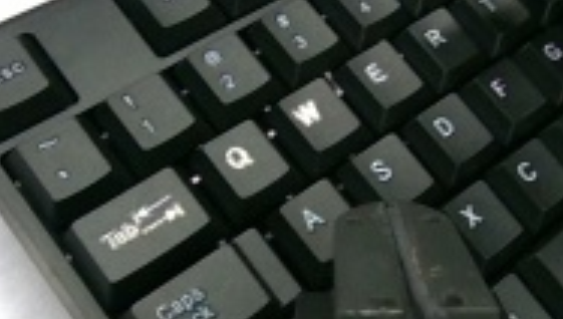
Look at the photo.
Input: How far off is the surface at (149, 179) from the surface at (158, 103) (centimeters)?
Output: 1.6
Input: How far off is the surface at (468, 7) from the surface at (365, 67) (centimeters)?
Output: 3.4
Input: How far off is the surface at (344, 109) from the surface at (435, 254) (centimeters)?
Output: 6.0
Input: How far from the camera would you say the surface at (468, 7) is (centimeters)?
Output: 15.9
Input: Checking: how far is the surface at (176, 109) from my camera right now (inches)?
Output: 5.3
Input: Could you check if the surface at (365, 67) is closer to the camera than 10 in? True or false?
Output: true
